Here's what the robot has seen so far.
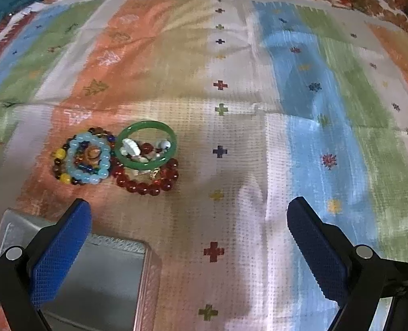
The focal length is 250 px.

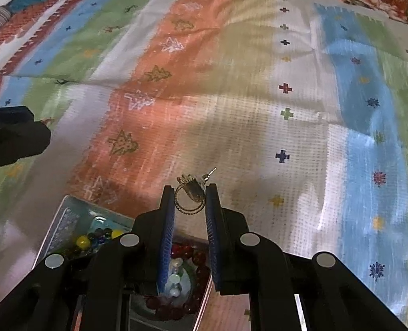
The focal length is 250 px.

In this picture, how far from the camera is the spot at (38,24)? 17.9 inches.
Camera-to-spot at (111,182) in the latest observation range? Somewhere near 10.5 inches.
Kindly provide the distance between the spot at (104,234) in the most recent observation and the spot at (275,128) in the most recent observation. ~8.8 inches
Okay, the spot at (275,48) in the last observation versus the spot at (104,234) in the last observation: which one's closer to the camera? The spot at (104,234) in the last observation is closer to the camera.
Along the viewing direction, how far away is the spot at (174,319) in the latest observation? Approximately 7.8 inches.
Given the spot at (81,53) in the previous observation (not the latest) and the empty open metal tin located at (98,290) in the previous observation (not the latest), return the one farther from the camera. The spot at (81,53) in the previous observation (not the latest) is further away.
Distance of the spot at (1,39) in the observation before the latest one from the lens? It's about 16.8 inches away.
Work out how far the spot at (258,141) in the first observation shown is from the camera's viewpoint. 10.8 inches, roughly.
